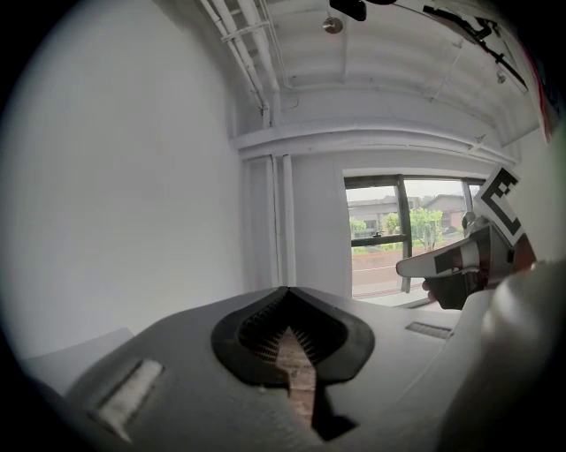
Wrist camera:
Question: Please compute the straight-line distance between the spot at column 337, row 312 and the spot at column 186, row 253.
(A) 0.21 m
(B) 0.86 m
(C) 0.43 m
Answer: B

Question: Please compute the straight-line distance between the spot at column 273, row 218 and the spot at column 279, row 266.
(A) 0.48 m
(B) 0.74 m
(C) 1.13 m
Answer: A

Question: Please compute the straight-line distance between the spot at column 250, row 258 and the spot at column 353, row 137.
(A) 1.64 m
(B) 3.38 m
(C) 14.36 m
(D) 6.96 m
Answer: A

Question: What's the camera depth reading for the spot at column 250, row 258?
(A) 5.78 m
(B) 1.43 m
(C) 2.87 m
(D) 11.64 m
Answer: B

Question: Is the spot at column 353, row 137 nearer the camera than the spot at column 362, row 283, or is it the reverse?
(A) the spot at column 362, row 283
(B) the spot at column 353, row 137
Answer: B

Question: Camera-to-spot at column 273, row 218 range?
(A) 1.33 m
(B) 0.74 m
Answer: A

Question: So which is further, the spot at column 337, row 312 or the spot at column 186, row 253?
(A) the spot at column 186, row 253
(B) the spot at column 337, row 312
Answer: A

